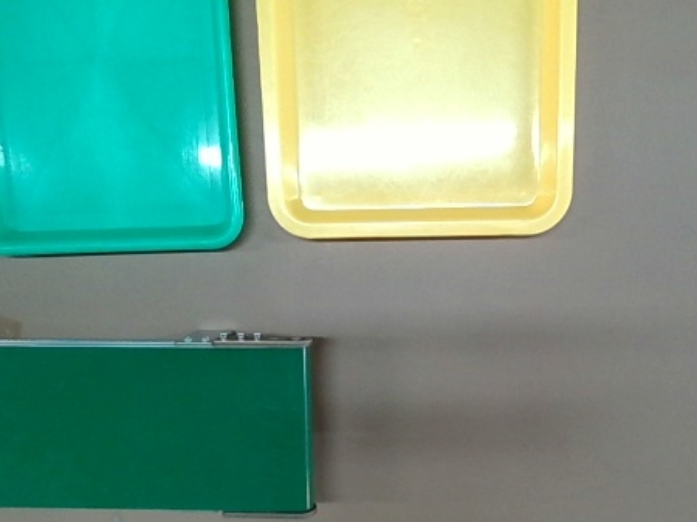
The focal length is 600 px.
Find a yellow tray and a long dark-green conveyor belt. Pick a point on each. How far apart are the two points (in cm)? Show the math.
Yellow tray: pixel (418, 101), depth ~ 52.7 cm
Long dark-green conveyor belt: pixel (109, 422), depth ~ 51.8 cm
Difference across the image ~ 38.9 cm
Depth difference = 52.7 - 51.8 = 0.9 cm
Distance = sqrt(difference across the image**2 + depth difference**2) = sqrt(38.9**2 + 0.9**2) = 38.9 cm
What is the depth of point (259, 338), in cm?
56.5
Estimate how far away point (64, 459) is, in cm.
52.4
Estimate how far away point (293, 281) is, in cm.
56.0
